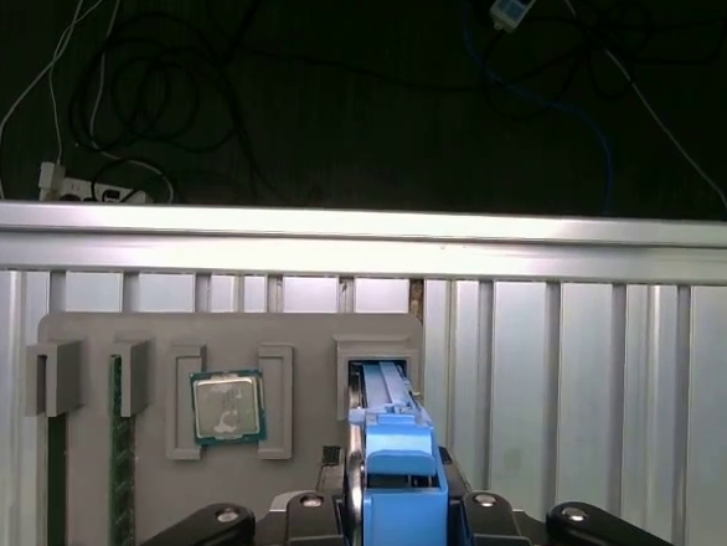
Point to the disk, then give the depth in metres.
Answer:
[402, 473], 0.125 metres

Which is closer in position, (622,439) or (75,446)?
(75,446)

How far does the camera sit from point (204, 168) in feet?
3.645

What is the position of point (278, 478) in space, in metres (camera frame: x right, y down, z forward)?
(-0.046, 0.111, 0.264)

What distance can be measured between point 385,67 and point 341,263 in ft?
3.196

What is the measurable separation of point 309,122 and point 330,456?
1.065 m

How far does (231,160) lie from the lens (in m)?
1.114

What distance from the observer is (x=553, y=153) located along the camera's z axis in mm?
1151

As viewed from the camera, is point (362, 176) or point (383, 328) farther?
point (362, 176)

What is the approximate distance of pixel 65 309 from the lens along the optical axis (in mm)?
269

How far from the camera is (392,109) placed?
113.1 centimetres

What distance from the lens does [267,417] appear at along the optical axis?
0.256 metres

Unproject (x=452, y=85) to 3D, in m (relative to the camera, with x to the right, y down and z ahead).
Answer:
(0.206, -0.437, 1.137)

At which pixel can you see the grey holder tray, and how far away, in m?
[153, 338], 0.259 m

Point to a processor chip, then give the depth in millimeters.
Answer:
(228, 407), 252 millimeters

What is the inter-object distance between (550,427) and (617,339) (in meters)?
0.065

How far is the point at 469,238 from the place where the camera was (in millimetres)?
282

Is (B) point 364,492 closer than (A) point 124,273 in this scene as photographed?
Yes

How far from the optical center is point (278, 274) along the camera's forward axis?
0.909 feet

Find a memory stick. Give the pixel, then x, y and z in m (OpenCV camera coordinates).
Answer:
[122, 468], at (-0.124, 0.100, 0.249)

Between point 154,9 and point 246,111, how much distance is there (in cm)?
31.4
